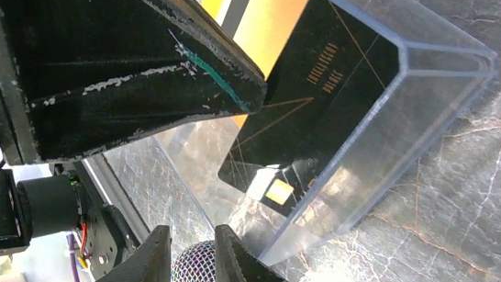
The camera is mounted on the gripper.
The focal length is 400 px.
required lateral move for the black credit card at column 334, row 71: right
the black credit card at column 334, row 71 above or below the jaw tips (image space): above
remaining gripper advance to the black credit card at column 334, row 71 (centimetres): 5
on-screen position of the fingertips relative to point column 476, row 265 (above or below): above
